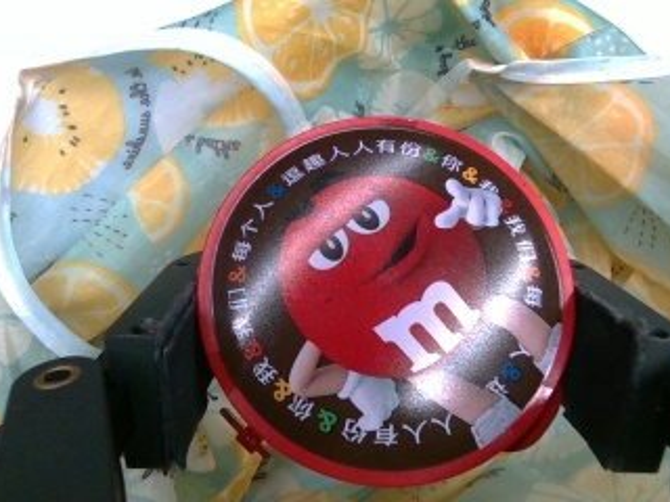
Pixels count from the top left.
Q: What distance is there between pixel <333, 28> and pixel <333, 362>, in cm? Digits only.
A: 10.6
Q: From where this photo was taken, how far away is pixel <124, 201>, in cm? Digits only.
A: 13.8
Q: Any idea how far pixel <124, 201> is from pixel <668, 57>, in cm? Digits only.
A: 28.2
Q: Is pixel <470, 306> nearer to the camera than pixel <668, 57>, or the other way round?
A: pixel <470, 306>
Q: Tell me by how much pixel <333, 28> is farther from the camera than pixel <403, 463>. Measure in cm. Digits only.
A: 6.7
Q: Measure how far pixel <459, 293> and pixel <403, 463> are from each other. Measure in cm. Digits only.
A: 2.8
